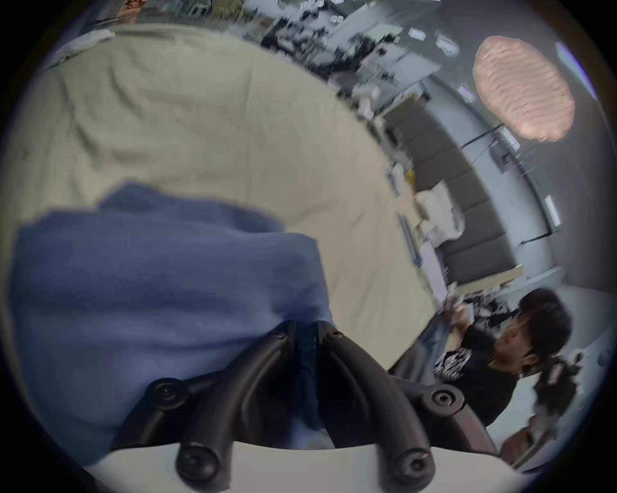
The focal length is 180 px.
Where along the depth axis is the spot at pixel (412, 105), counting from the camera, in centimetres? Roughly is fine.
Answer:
77 cm
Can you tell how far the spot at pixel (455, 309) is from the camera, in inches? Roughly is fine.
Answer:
18 in
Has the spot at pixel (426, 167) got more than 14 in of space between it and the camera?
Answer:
Yes
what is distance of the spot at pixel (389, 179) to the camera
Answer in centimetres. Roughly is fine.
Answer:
49 cm
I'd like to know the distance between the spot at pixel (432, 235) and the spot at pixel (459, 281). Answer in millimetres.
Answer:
328 mm
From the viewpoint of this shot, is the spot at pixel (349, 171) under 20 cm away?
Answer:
No
